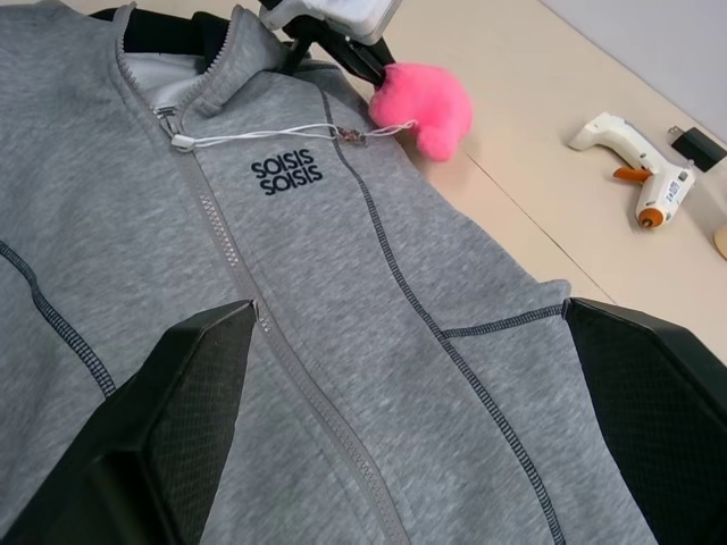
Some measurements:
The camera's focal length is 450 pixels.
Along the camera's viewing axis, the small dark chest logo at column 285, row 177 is 29 centimeters out.
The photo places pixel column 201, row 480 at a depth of 7 centimeters.
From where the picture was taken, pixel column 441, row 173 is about 39 centimeters away.
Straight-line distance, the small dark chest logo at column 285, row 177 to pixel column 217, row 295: 9 centimeters.
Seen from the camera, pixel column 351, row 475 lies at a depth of 21 centimeters.
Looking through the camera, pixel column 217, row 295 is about 24 centimeters away.
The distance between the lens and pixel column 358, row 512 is 20 centimeters.
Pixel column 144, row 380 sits 7 centimeters from the camera.
